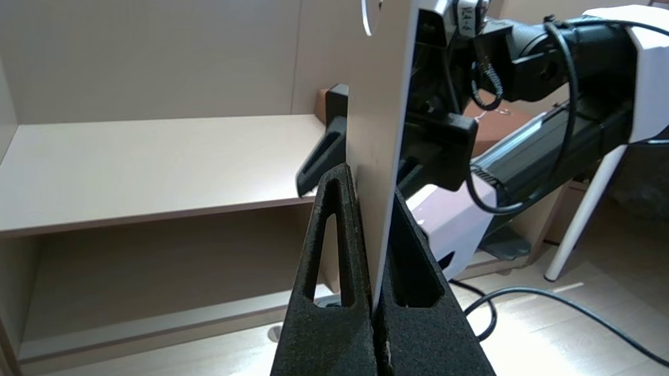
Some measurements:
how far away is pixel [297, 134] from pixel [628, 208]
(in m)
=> 1.62
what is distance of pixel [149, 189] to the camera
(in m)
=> 0.95
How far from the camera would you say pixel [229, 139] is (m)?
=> 1.23
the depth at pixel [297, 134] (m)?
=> 1.36
